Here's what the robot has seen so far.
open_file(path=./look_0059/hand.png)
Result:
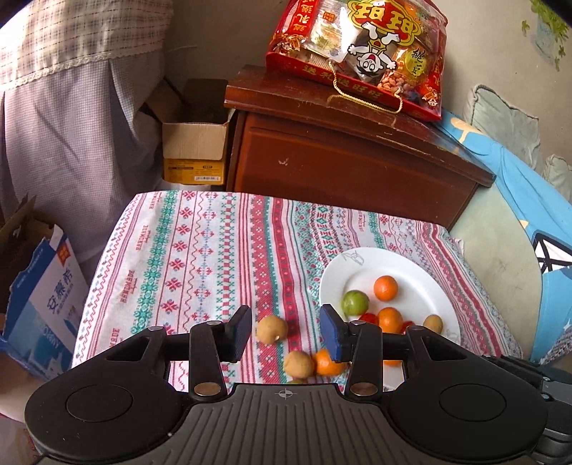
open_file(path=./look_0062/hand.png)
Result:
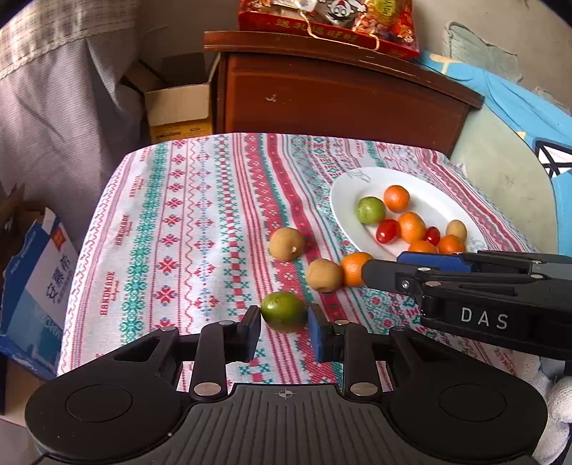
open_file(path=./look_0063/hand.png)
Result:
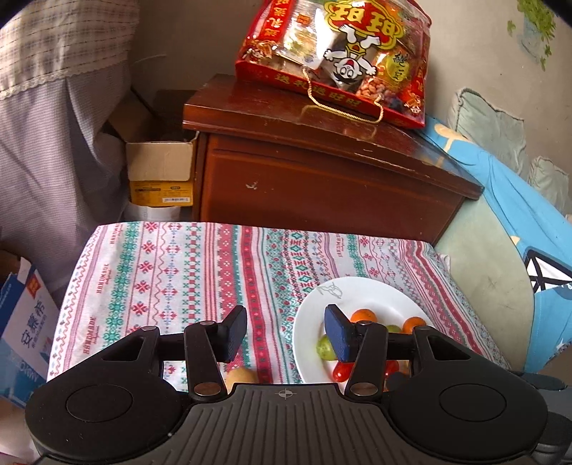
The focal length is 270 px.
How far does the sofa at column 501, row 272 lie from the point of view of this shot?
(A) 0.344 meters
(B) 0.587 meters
(A)
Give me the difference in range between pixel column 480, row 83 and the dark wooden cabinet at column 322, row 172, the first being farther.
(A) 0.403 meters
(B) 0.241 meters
(B)
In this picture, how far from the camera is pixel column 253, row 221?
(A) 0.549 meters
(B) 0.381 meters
(B)
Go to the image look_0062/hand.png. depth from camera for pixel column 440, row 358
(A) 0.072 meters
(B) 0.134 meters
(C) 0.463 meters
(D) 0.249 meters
(A)
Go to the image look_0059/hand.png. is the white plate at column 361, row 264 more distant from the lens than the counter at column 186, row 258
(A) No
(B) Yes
(B)
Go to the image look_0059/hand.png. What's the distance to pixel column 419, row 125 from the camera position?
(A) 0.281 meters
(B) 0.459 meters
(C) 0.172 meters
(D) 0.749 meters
(B)
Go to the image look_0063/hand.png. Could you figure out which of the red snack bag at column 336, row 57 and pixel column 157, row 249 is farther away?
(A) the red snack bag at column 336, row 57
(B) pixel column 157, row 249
(A)
